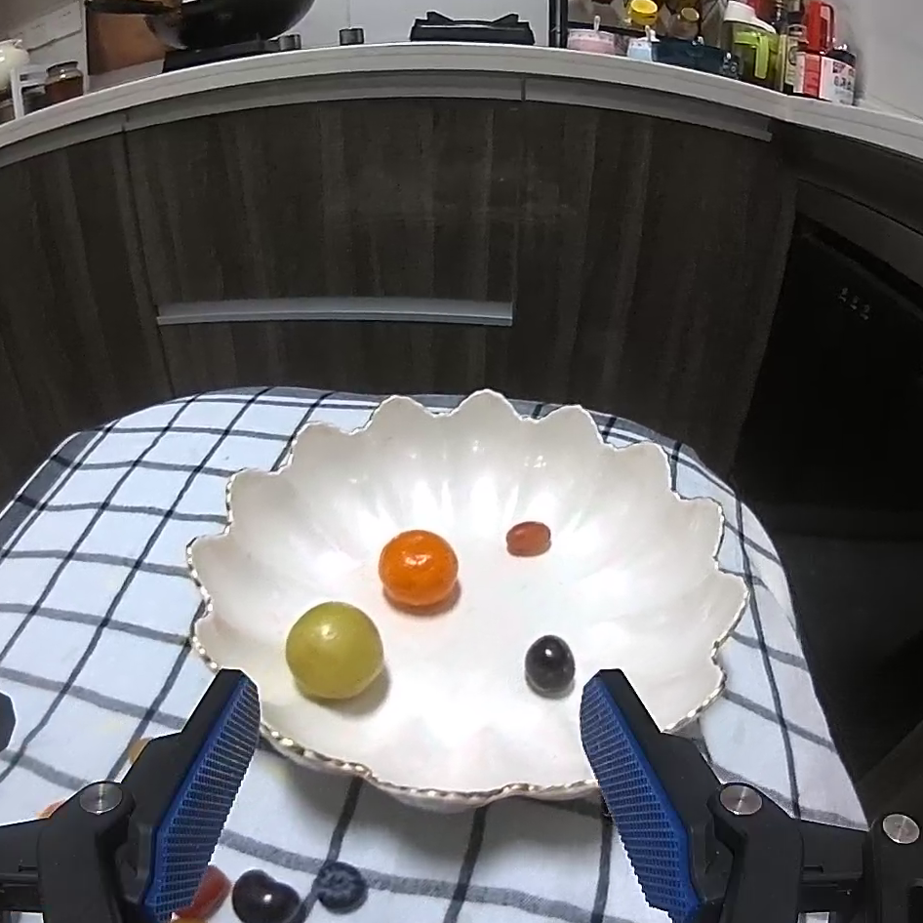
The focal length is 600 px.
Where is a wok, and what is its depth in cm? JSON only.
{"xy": [261, 12], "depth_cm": 75.4}
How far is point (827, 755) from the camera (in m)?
0.250
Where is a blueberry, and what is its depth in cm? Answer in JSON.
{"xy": [548, 660], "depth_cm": 28.7}
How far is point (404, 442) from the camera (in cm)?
40.5
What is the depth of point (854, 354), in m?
0.551
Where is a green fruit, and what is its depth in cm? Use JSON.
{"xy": [332, 646], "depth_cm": 27.3}
